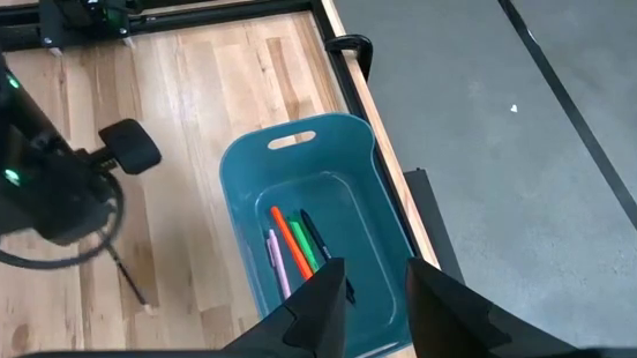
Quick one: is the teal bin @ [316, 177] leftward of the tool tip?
Yes
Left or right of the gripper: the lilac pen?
It's left for the lilac pen.
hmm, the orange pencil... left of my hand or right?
My answer: left.
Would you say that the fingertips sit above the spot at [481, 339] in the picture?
Yes.
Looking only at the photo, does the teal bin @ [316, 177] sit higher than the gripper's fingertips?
Yes.
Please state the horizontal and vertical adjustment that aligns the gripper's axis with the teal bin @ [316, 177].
Go 5.2 cm to the left and 9.1 cm down.
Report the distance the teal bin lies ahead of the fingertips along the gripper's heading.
That'd be 43.1 cm.
